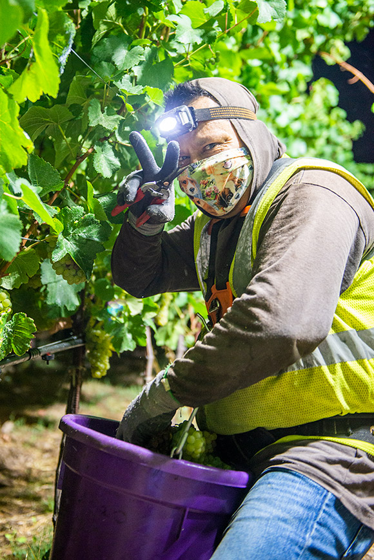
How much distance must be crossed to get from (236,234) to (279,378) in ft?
1.45

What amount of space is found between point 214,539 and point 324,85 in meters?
3.29

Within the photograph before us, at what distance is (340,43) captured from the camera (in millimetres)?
3121

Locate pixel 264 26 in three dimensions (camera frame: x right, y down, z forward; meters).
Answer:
(0.34, -1.13, 2.20)

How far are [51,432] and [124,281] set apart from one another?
1598mm

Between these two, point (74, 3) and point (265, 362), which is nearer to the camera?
point (265, 362)

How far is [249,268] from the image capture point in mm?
1228

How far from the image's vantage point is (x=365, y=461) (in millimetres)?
1110

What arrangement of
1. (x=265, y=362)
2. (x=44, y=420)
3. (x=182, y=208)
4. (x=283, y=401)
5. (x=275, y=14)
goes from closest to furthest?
1. (x=265, y=362)
2. (x=283, y=401)
3. (x=275, y=14)
4. (x=182, y=208)
5. (x=44, y=420)

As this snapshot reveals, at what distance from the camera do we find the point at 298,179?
45.9 inches

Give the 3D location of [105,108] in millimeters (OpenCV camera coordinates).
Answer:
(-224, -472, 1357)

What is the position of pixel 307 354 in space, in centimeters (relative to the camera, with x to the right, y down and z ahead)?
(26, 16, 105)

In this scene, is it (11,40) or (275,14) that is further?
(275,14)

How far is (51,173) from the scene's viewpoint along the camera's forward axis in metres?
1.15

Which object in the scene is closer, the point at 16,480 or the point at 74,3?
the point at 74,3

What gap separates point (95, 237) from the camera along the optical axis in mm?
1245

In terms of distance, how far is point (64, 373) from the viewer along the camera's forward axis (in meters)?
3.70

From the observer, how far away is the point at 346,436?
1147mm

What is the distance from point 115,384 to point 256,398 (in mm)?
2894

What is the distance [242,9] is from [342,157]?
2.67 meters

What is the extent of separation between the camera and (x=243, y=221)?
1.41 meters

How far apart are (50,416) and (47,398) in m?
0.32

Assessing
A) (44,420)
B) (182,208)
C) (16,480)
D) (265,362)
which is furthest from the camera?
(44,420)
